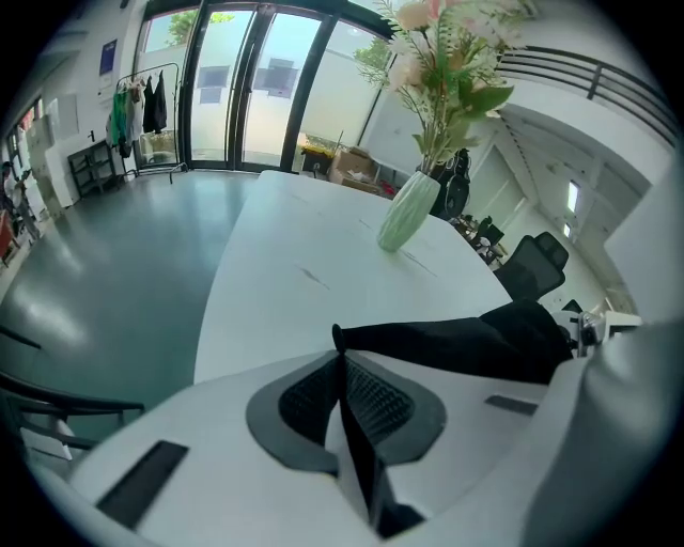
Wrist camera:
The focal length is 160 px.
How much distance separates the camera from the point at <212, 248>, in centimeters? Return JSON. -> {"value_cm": 105.6}
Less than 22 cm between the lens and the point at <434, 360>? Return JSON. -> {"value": true}
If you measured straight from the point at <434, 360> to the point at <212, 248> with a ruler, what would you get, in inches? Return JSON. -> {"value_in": 57.2}
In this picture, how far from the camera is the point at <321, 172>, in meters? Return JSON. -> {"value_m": 2.040}
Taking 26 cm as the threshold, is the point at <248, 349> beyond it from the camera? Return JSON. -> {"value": false}
